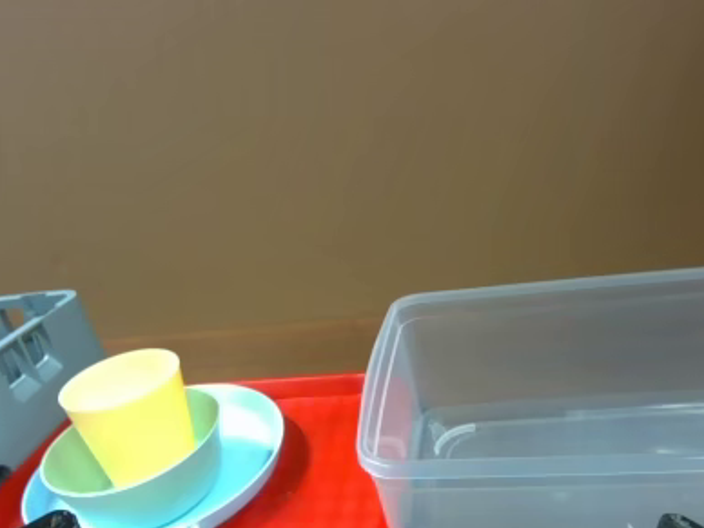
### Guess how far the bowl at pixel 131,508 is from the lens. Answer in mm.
Around 347 mm.

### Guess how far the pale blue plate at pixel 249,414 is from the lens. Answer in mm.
Around 447 mm.

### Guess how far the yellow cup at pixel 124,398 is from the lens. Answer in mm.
Around 349 mm.

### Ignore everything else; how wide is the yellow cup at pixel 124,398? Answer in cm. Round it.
Around 7 cm.

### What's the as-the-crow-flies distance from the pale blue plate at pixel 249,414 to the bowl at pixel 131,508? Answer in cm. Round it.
Around 12 cm.

